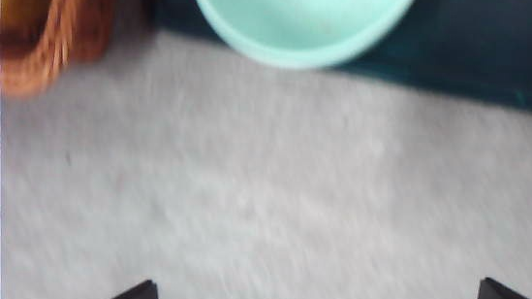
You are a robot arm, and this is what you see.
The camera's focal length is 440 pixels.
**How far away from the viewer does the mint-green bowl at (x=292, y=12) sit? Tell me briefly.**
Looks like 10.1 in.

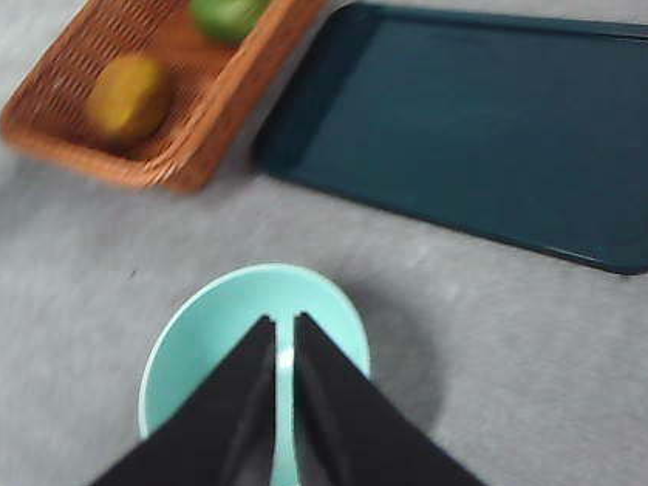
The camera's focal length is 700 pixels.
**How far away from the viewer does the mint-green bowl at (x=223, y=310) sit? Tell me briefly.**
Looks like 15.0 in.

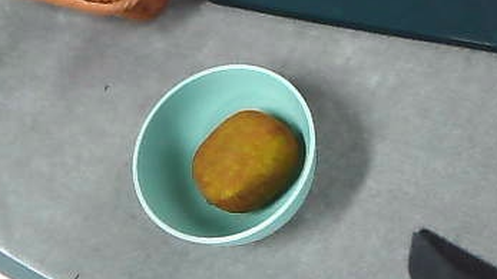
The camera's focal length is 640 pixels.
**How far away from the viewer does the mint-green bowl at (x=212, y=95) sit? Tell me briefly.**
Looks like 17.5 in.

